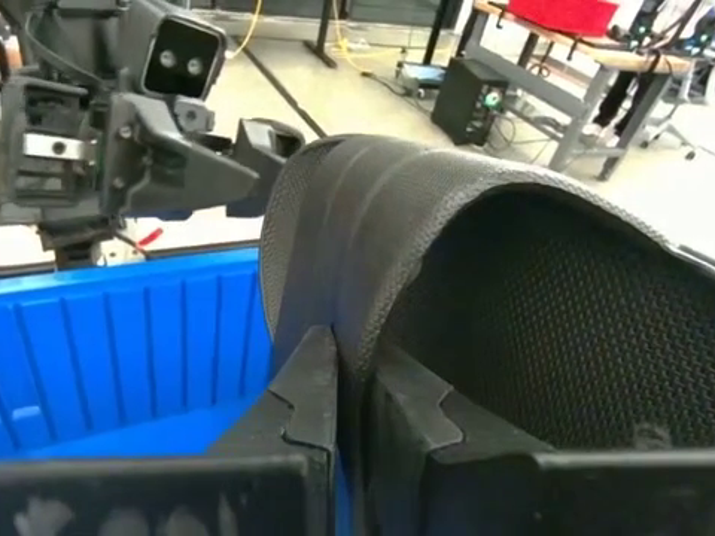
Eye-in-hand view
depth from camera for point (462, 261)
Estimated at 0.17m.
Identify whichever of point (605, 166) and point (319, 40) lies farther from the camera.
Point (319, 40) is the more distant one.
How far is point (24, 171) from where the picture was taken?
The camera is 0.22m from point (24, 171).
Report the depth value at point (507, 124).
3.66m.
distance point (507, 124) and point (124, 200)
3.77m
From where this photo was taken, how far away is point (343, 122)?
Somewhere near 3.40m.
Compute the depth of point (124, 200) in camera coordinates.
Roughly 0.24m from the viewpoint.
Distance, point (343, 122) to point (462, 261)?
Roughly 3.39m.
